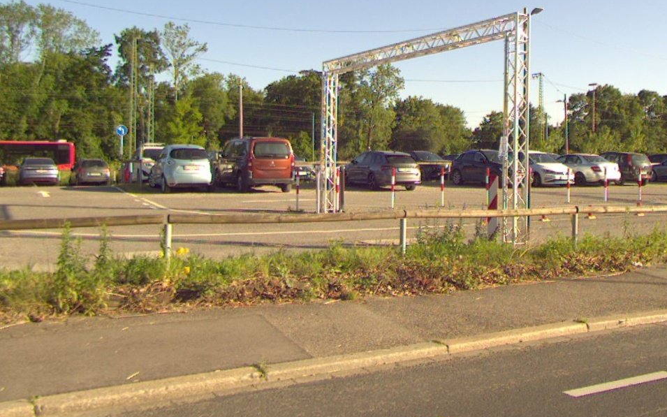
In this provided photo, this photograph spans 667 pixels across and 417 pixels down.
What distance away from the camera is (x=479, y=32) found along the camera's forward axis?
36.5 feet

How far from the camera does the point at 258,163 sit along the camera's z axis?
2301 centimetres

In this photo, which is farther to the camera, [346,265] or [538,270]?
[538,270]

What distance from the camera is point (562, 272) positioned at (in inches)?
349

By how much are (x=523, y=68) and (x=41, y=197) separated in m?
13.2

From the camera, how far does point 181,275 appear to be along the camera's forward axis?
285 inches

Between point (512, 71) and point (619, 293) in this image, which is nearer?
point (619, 293)

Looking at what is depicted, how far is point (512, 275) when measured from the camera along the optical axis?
338 inches

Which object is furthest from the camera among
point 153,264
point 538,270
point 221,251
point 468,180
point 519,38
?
point 468,180

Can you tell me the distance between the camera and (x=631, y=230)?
1128cm

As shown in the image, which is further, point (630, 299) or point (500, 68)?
point (500, 68)

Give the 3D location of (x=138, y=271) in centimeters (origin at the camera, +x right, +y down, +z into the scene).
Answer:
(-205, 63, 743)

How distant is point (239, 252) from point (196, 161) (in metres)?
14.7

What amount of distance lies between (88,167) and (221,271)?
3133cm

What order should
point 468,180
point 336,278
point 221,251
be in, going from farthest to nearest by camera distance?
1. point 468,180
2. point 221,251
3. point 336,278

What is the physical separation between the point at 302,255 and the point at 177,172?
1501 centimetres

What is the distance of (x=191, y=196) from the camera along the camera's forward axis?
18.6 meters

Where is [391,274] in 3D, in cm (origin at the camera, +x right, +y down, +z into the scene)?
(69, 74, 816)

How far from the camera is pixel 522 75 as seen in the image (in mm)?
10436

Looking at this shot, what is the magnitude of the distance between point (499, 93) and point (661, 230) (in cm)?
365

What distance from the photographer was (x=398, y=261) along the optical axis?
8.60m

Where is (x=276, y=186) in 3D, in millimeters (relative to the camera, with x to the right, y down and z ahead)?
(-1844, -716, 22475)

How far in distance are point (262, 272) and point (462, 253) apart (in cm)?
268
